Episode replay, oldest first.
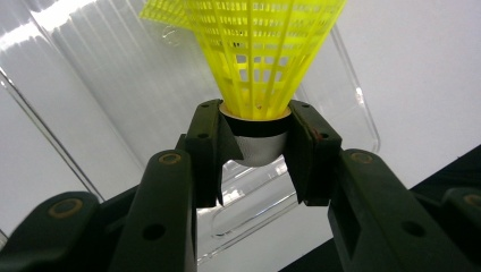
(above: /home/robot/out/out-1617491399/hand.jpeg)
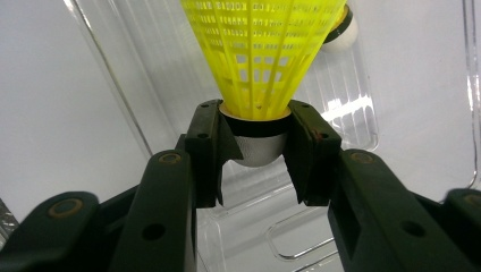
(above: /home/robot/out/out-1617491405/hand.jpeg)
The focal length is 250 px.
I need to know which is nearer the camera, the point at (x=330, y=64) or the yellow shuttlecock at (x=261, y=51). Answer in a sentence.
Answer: Of the point at (x=330, y=64) and the yellow shuttlecock at (x=261, y=51), nearest the camera position is the yellow shuttlecock at (x=261, y=51).
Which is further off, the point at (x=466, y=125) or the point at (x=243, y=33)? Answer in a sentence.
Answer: From the camera's viewpoint, the farther of the point at (x=466, y=125) and the point at (x=243, y=33) is the point at (x=466, y=125).
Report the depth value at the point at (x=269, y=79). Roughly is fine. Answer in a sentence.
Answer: The camera sees the point at (x=269, y=79) at a depth of 0.08 m.
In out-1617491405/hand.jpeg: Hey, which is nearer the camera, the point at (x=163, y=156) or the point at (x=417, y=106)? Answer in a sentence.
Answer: Out of the point at (x=163, y=156) and the point at (x=417, y=106), closest to the camera is the point at (x=163, y=156).
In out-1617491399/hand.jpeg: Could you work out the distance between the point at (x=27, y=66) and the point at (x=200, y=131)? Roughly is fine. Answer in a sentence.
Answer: The segment joining the point at (x=27, y=66) and the point at (x=200, y=131) has a length of 0.17 m.
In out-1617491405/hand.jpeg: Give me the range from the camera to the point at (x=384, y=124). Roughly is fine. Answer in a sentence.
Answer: Looking through the camera, the point at (x=384, y=124) is about 0.21 m away.
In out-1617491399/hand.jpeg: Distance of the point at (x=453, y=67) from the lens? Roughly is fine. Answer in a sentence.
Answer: The estimated depth of the point at (x=453, y=67) from the camera is 0.24 m.
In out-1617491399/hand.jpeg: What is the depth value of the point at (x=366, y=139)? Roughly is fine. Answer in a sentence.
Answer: Judging by eye, the point at (x=366, y=139) is 0.24 m from the camera.
